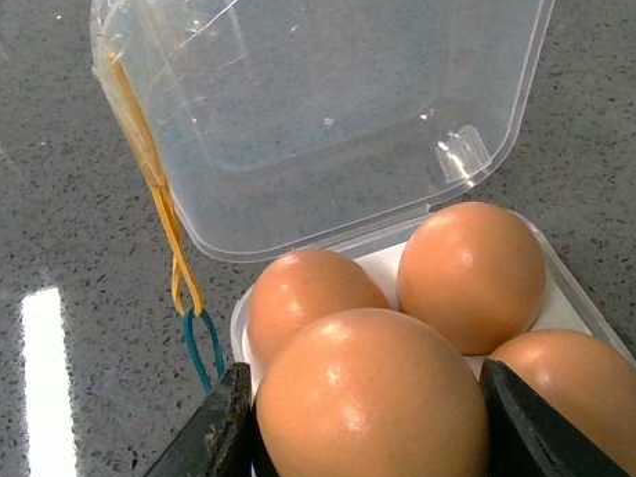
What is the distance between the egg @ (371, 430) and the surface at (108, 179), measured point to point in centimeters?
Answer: 23.3 cm
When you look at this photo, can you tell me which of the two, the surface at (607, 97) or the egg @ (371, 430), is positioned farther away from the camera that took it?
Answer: the surface at (607, 97)
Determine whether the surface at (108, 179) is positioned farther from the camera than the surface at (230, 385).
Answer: yes
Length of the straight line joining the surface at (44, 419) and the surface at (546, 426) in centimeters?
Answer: 18.1 cm
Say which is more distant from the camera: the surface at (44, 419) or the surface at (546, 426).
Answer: the surface at (44, 419)
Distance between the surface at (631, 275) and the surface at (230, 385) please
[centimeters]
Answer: 16.6 cm
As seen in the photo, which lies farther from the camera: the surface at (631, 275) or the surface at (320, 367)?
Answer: the surface at (631, 275)
